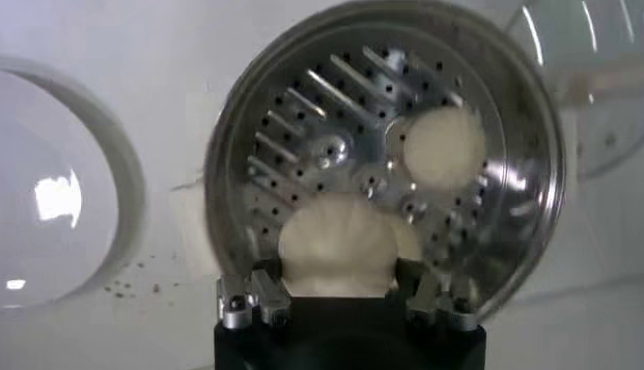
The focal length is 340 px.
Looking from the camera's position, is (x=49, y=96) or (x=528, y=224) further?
(x=49, y=96)

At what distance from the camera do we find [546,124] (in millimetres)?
277

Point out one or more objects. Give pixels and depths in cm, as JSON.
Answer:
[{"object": "perforated tray", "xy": [299, 127], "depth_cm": 32.4}]

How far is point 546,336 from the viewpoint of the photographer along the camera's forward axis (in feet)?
1.953

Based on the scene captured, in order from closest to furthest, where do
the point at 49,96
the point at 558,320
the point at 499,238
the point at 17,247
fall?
the point at 499,238 < the point at 49,96 < the point at 17,247 < the point at 558,320

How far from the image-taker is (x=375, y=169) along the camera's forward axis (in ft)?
1.113

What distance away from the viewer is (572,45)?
0.468 meters

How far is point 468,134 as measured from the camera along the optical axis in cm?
29.3

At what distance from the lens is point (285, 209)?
34.2 centimetres

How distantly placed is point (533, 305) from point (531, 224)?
356mm

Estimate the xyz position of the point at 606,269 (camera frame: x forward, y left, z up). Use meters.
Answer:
(0.575, -0.486, -0.145)

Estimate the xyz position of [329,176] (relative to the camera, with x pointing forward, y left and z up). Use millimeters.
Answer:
(338, -7, 8)

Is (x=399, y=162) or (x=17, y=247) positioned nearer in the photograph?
(x=399, y=162)

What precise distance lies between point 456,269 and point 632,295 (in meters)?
0.468

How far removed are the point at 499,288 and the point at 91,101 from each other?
20.29 inches

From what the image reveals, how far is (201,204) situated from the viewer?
0.276 metres

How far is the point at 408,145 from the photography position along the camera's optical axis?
31.8 cm

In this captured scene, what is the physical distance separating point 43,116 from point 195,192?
0.968 ft
